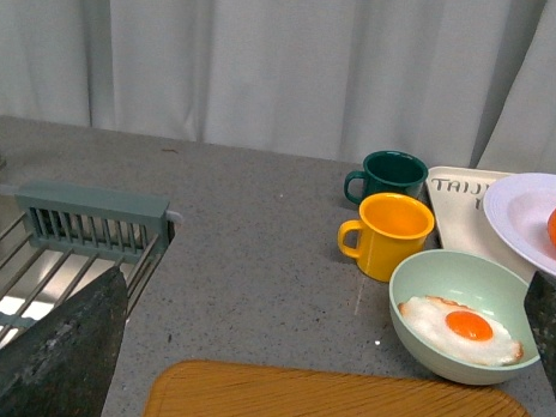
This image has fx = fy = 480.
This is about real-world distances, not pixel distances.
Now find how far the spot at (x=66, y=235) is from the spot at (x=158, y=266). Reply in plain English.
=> Around 19.5 cm, point to point.
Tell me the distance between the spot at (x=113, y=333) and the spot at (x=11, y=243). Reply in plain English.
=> Roughly 61.6 cm in a straight line.
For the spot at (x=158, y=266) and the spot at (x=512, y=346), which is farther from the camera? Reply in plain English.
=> The spot at (x=158, y=266).
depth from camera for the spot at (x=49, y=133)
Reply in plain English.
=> 73.3 cm.
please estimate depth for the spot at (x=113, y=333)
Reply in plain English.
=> The depth is 9.2 cm.
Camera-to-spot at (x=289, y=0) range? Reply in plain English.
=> Around 58.5 cm.
